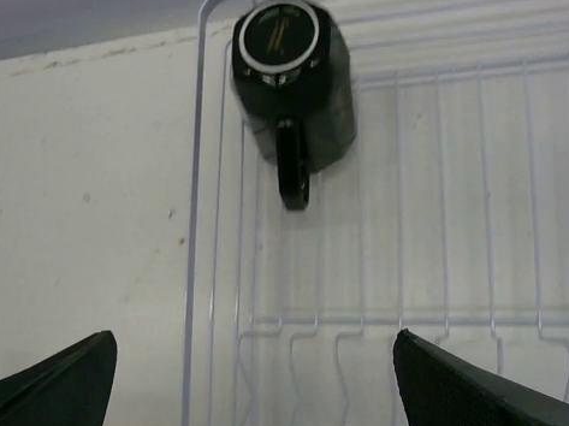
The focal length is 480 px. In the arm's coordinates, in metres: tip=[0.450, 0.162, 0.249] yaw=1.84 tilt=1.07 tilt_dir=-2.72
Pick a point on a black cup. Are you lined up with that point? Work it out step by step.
Black cup: at (289, 47)
Spot straight below the gripper: (338, 347)
Gap right in the image ≈ -0.006 m
Gap up in the image ≈ 0.166 m
Image right, in the arm's axes = (cos(yaw), sin(yaw)) = (cos(1.84), sin(1.84)) = (-0.266, 0.964)
Image up, in the arm's axes = (-sin(yaw), cos(yaw)) = (-0.964, -0.266)
Move = gap right * image right + gap up * image up = -0.006 * (-0.266, 0.964) + 0.166 * (-0.964, -0.266) = (-0.158, -0.050) m
Goal = tip + move = (0.450, 0.162) + (-0.158, -0.050) = (0.292, 0.112) m
Length of the move = sqrt((-0.158)^2 + (-0.050)^2) = 0.166 m
Lined up (within 0.02 m)? 0.166 >= 0.02, so no
